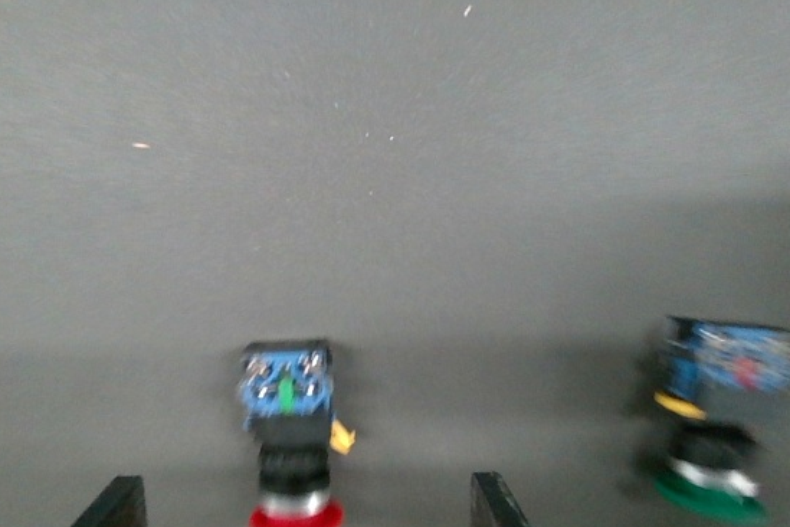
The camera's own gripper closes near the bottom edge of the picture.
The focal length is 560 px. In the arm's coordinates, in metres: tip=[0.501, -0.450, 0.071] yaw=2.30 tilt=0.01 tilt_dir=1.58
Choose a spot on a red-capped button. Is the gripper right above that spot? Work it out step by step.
Red-capped button: pixel (289, 437)
Going straight down, the gripper lands at: (317, 446)
Offset right in the picture ≈ -0.010 m
Offset up in the picture ≈ 0.005 m
Picture right, in the arm's axes = (cos(yaw), sin(yaw)) = (cos(2.30), sin(2.30)) = (-0.666, 0.746)
Picture up, in the arm's axes = (-sin(yaw), cos(yaw)) = (-0.746, -0.666)
Move = offset right · picture right + offset up · picture up = -0.010 · (-0.666, 0.746) + 0.005 · (-0.746, -0.666) = (0.003, -0.011) m
Goal = tip + move = (0.501, -0.450) + (0.003, -0.011) = (0.504, -0.461) m
Length of the move = √(0.003² + (-0.011)²) = 0.011 m
Lined up (within 0.02 m)? 0.011 < 0.02, so yes
